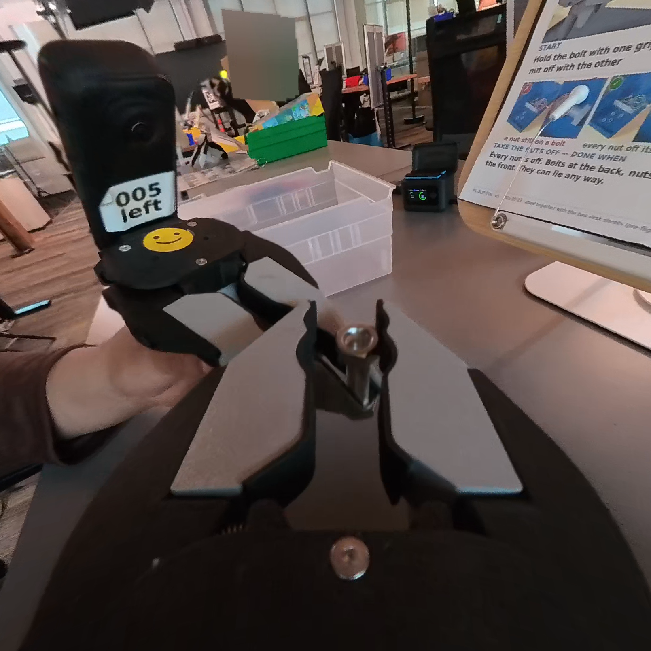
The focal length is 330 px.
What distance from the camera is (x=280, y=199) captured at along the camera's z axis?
501 mm

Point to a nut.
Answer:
(373, 382)

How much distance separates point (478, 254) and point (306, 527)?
0.346 meters

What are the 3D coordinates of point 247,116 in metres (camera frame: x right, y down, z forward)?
(-0.770, -2.101, 3.398)

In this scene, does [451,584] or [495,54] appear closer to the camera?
[451,584]

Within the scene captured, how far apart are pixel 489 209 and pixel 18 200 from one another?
6.339 meters

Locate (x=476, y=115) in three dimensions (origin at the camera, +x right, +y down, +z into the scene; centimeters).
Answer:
(62.3, -86.0, 131.4)

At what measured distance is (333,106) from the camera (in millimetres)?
2132

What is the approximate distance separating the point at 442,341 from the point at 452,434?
8.96 inches

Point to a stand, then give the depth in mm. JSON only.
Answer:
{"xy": [611, 113], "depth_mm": 196}

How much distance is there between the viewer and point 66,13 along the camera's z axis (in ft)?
4.190

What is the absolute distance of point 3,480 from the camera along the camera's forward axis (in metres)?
0.372

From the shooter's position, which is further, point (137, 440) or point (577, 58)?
point (137, 440)

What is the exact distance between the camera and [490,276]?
13.60 inches

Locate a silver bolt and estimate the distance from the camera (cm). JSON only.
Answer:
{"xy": [358, 359], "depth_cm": 12.3}

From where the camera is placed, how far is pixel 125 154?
15.8 centimetres

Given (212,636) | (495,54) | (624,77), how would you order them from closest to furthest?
1. (212,636)
2. (624,77)
3. (495,54)

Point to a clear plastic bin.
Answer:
[325, 222]

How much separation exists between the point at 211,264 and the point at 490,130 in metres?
0.257

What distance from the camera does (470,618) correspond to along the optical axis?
41 mm

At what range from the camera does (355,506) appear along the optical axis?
194 mm
